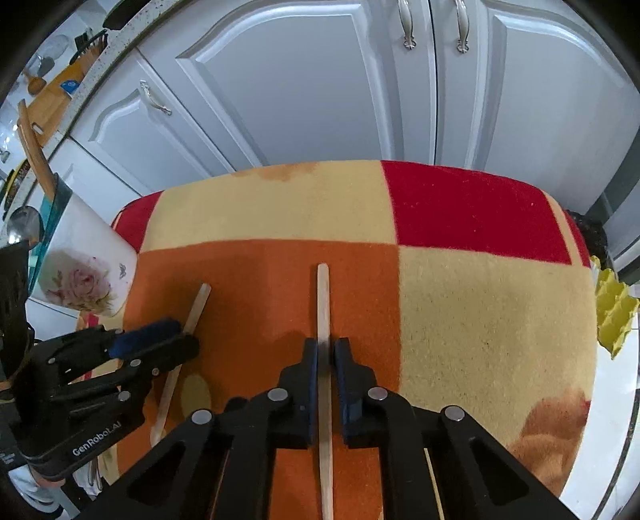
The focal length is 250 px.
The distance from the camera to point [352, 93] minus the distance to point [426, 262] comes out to 167 mm.
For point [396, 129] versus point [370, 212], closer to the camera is point [370, 212].
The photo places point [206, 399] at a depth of 138 mm.
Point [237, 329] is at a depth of 149 mm.
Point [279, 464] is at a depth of 112 mm.
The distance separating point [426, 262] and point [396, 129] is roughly 341 mm.
